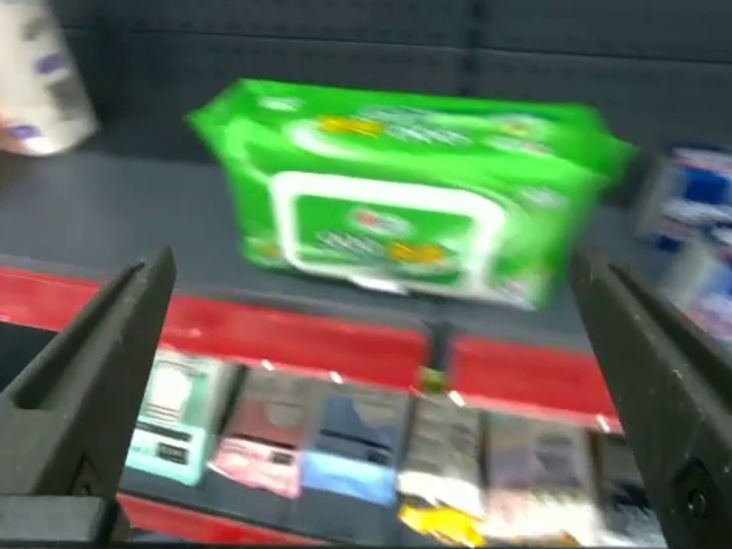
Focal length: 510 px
Which has the larger distance to the camera, the point at 345,338 or the point at 171,232?
the point at 171,232

which one is more distant the point at 467,159 or the point at 671,72
the point at 671,72

Distance of the point at 35,156 from the lens (centimetres)?
42.8 cm

depth from camera for the point at 649,215
Give it in centimetres.
35.5 cm

Range to the point at 574,209 (centimetres)?
25.5 cm

Give me the direct distance from the point at 345,338 to the point at 671,72. Give it in centimetres.
37.3 cm

What is the distance between the point at 171,232 and the point at 574,209, measured point to point (centimetres)?
26.3 cm

